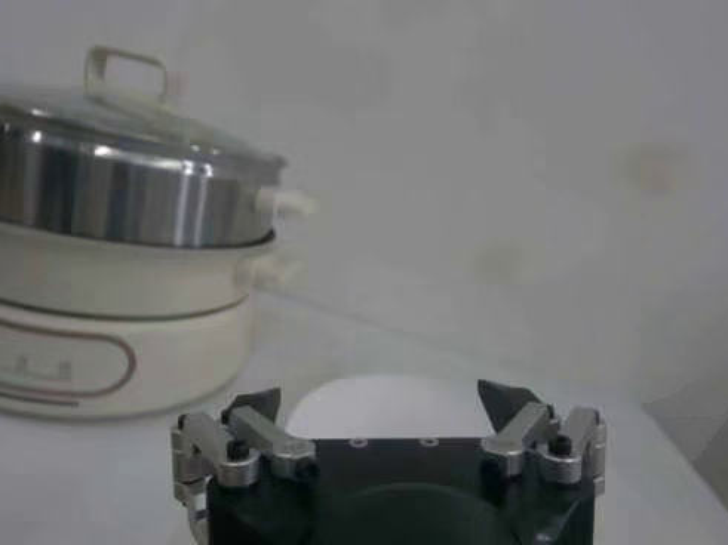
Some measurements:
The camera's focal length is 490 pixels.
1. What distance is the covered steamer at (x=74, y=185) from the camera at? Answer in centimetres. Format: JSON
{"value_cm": 31.9}
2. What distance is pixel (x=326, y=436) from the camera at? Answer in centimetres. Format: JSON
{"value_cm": 41.3}
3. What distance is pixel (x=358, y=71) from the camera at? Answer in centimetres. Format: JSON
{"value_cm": 71.0}
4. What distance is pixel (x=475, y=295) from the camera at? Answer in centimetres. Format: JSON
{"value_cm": 72.8}
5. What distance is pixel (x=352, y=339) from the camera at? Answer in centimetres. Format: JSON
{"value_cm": 67.4}
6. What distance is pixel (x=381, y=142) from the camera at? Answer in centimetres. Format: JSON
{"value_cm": 71.9}
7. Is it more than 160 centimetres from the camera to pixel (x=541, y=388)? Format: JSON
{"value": false}
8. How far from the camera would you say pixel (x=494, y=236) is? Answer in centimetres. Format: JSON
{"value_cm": 70.6}
